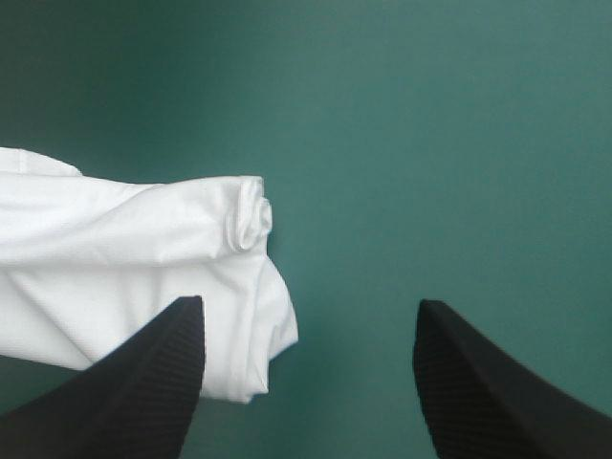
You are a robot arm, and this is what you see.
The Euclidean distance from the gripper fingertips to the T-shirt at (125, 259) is 23.1 centimetres.
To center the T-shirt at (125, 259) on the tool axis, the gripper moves 12.2 centimetres left and 7.2 centimetres down.
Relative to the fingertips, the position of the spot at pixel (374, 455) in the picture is lower.
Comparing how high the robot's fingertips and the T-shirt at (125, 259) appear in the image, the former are lower.
